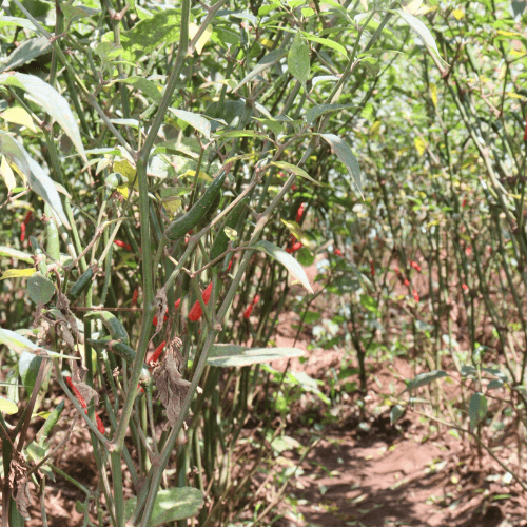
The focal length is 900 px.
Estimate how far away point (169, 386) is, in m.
0.681
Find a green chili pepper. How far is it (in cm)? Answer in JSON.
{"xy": [195, 211], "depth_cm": 65.8}
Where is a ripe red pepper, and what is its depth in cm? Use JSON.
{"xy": [197, 306], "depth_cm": 77.7}
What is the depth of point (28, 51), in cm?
70.7
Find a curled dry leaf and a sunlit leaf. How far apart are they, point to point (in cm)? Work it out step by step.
Curled dry leaf: pixel (171, 383), depth ~ 68.0 cm
Sunlit leaf: pixel (286, 261), depth ~ 65.6 cm
Offset across the image ~ 12.6 cm
Depth offset = 68.0 - 65.6 = 2.4 cm
Total distance = sqrt(offset across the image**2 + depth offset**2) = sqrt(12.6**2 + 2.4**2) = 12.8 cm
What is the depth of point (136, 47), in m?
0.774
